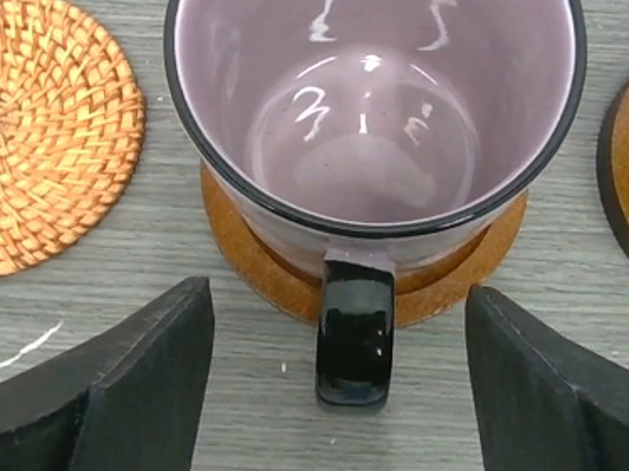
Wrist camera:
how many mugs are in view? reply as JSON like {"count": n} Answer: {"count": 1}
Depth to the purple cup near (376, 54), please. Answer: Roughly 0.198 m
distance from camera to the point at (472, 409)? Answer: Roughly 0.208 m
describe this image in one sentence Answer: A gripper's two dark fingers sit on either side of the black handle of a glossy light purple mug on a round brown coaster, with a woven mat to the left and part of another round item at the right edge, all on a grey wood-grain surface.
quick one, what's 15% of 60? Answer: It's 9
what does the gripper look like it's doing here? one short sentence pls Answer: It seems to be lining up to grasp the mug by its handle, or has just let go of it.
